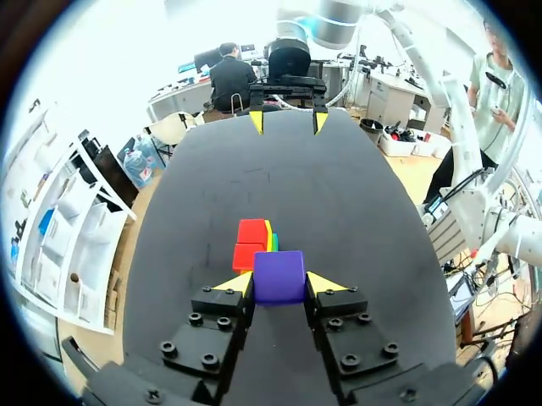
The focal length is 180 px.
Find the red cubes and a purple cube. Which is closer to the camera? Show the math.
Red cubes: at (251, 244), depth ≈ 19.1 cm
Purple cube: at (278, 276), depth ≈ 9.7 cm
Depths: 9.7 < 19.1
Closer: purple cube
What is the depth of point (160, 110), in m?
2.206
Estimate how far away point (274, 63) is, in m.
0.222
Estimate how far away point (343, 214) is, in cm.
34.5
